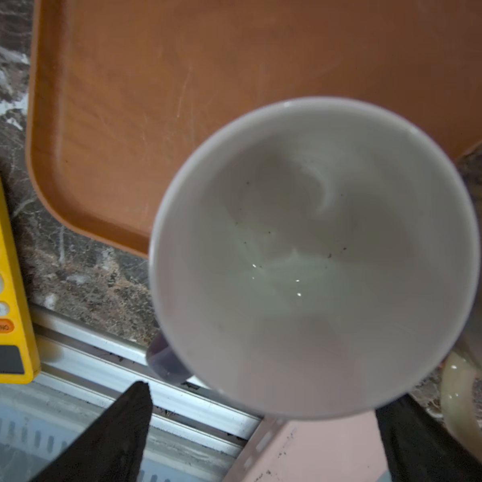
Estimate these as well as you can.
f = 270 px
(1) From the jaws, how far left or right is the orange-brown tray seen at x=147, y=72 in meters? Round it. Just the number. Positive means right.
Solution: -0.06
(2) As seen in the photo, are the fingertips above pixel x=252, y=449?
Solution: yes
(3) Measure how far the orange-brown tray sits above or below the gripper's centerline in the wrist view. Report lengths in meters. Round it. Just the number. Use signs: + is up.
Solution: 0.10
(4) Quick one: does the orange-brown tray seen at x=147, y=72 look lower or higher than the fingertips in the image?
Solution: higher
